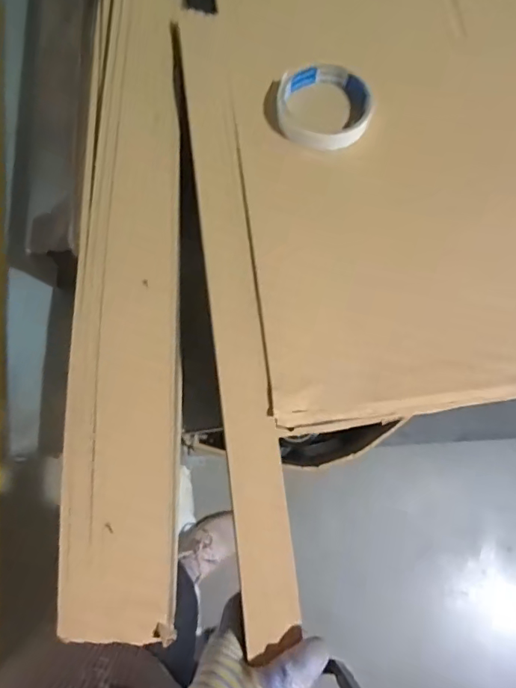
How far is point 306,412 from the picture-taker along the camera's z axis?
38.2 centimetres

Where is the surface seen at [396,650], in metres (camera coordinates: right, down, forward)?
(0.367, 0.811, 1.262)

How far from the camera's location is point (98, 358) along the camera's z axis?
37.8 centimetres

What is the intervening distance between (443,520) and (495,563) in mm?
158

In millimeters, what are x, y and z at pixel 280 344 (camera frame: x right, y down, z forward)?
(19, 0, 389)

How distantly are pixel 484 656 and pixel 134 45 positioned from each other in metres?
1.477

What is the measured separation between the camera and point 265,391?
0.376 metres

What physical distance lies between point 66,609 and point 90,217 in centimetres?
30.1

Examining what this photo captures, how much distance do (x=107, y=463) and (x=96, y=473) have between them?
11mm

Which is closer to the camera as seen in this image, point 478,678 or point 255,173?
point 255,173

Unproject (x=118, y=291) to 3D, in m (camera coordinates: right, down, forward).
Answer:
(-0.114, -0.043, 0.392)

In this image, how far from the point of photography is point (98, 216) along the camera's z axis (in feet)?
1.334

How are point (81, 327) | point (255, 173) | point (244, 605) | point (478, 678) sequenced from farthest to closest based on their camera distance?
1. point (478, 678)
2. point (255, 173)
3. point (81, 327)
4. point (244, 605)

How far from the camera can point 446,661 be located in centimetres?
123.5

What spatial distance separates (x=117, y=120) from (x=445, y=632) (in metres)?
1.400

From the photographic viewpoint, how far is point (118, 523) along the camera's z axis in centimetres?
35.0

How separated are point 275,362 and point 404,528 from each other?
1090mm

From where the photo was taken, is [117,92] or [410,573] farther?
[410,573]

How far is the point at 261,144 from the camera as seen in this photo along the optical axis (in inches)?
17.05

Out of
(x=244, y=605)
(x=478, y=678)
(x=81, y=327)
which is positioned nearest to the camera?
(x=244, y=605)

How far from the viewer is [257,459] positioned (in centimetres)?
36.3

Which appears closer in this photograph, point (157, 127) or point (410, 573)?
point (157, 127)

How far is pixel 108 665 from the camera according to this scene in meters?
0.545
